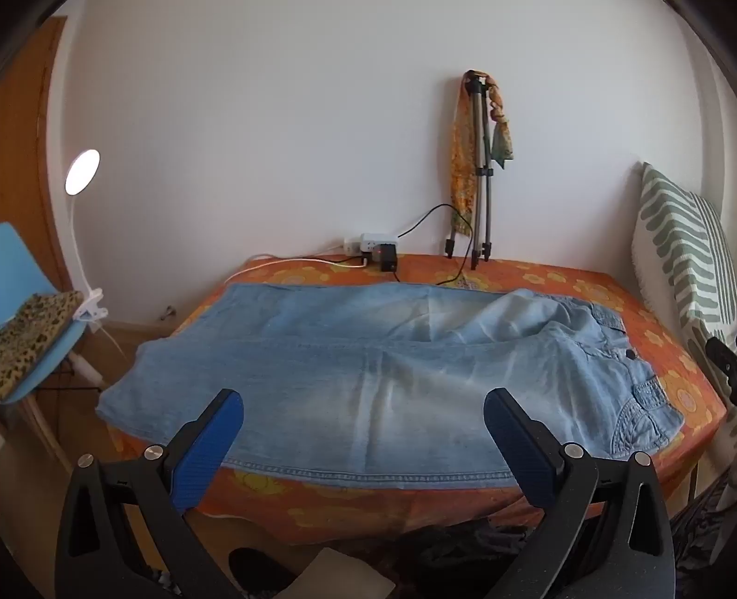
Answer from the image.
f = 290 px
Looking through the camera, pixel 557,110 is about 54.3cm away.
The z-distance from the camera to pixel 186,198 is 75.3cm.
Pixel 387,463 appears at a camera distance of 26.6cm.
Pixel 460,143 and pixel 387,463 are 69.7cm apart.
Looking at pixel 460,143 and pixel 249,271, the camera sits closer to pixel 460,143.
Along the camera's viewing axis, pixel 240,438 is 28.5cm out.
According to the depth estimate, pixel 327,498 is 25.6cm from the camera.
